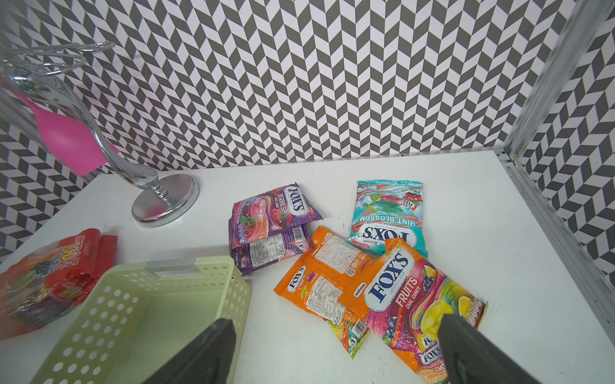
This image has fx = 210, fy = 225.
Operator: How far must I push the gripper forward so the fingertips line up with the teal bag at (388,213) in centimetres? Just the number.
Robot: 28.5
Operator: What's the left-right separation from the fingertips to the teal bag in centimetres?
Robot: right by 12.0
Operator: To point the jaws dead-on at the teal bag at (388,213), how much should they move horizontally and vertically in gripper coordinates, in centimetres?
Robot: right by 12.0; down by 10.8
